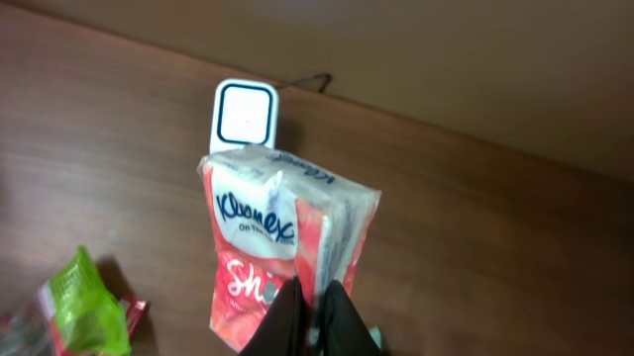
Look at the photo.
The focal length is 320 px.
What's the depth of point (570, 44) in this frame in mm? 373 mm.
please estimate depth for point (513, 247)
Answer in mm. 541 mm.
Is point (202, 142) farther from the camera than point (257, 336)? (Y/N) Y.
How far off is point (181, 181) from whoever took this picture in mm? 483 mm.
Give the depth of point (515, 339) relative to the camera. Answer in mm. 485 mm.
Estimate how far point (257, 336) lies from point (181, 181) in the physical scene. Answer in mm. 462 mm.
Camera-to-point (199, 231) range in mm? 461 mm.
